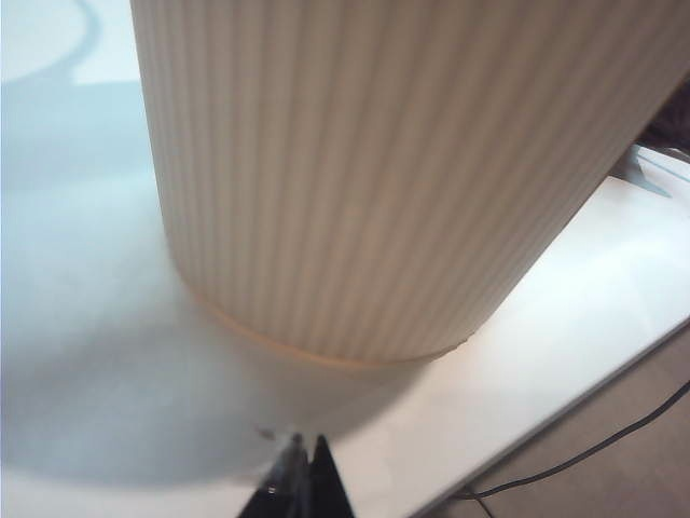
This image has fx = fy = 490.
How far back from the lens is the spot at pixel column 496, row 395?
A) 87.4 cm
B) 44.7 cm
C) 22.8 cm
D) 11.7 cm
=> C)
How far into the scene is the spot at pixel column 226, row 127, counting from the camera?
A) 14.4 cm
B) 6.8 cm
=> A)
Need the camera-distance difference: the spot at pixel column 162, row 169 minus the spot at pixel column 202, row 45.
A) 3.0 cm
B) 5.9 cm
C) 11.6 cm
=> B)
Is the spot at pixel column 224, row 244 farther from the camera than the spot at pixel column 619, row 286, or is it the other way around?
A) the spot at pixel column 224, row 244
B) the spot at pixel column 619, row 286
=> B)
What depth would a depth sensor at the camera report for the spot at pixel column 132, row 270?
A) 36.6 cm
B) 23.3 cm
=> B)
